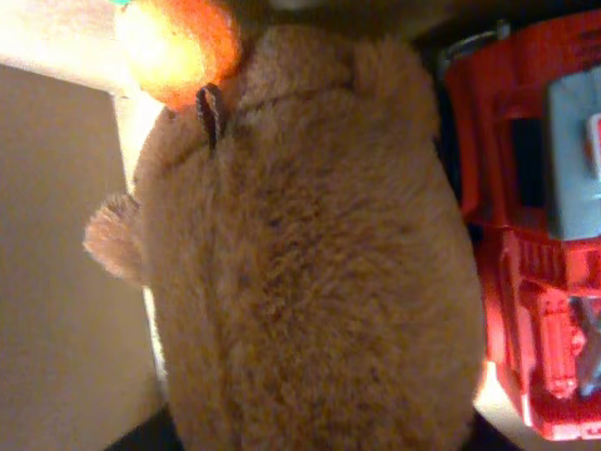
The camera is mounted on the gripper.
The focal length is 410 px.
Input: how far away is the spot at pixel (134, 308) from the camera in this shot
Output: 166 mm
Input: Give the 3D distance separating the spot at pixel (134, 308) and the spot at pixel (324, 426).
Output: 125 mm
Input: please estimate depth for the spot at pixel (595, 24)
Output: 76 mm
